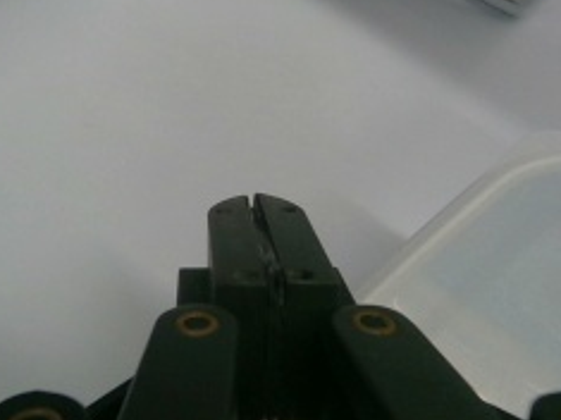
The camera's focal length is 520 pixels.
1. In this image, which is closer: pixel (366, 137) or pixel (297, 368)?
Pixel (297, 368).
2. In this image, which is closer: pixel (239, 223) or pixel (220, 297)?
Pixel (220, 297).
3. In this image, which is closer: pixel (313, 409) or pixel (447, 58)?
Pixel (313, 409).
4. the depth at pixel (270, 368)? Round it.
Roughly 8 centimeters.
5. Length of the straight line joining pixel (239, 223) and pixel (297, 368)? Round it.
Roughly 3 centimeters.
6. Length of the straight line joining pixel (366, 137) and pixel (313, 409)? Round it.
Roughly 12 centimeters.
